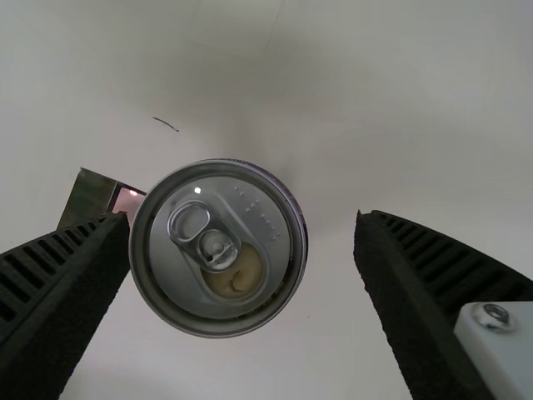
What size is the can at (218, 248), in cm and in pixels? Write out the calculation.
Actual span ≈ 6.0 cm
Edge pixels: (218, 159), (218, 337)
Span in pixels = 337 - 159 = 178 px
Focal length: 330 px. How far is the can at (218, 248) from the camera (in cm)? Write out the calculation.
Depth = focal length * actual span / span in pixels = 330 * 6.0 / 178 = 11.1 cm
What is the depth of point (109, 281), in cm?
9.7
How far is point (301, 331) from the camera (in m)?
0.253
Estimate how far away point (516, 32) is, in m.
0.255
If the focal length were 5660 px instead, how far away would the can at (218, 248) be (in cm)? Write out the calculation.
Depth = focal length * actual span / span in pixels = 5660 * 6.0 / 178 = 190.8 cm
